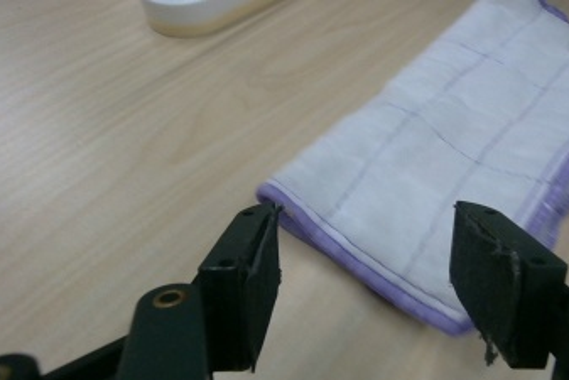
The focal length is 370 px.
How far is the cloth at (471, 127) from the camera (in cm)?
21.8
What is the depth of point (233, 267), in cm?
6.9
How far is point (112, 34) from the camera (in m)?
0.269
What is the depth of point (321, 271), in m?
0.168
